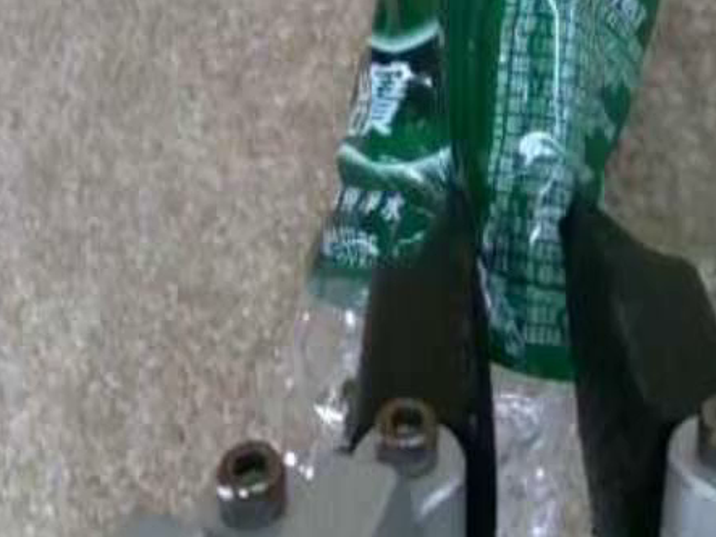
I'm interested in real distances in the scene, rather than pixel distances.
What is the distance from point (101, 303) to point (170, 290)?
0.031 meters

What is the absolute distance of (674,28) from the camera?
15.3cm

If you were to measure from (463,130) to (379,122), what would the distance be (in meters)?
0.016

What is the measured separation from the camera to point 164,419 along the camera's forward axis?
0.228m

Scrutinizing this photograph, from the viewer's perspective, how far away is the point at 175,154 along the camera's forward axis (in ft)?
0.796

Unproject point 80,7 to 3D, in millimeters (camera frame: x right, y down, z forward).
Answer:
(-96, -69, 286)

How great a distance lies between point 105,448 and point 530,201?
0.160 m

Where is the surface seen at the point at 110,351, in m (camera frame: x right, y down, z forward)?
(-0.073, 0.019, 0.246)

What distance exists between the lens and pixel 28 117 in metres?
0.294

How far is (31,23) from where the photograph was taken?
30.2 centimetres

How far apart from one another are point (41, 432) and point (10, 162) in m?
0.080

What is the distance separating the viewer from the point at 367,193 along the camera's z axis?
0.138 meters

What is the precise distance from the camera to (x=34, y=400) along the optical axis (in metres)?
0.265

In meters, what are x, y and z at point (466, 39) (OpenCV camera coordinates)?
(0.018, -0.029, 0.130)

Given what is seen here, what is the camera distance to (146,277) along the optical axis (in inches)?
9.53

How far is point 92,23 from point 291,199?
111mm

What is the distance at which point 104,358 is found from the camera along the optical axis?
24.8cm

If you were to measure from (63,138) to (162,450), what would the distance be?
3.89 inches
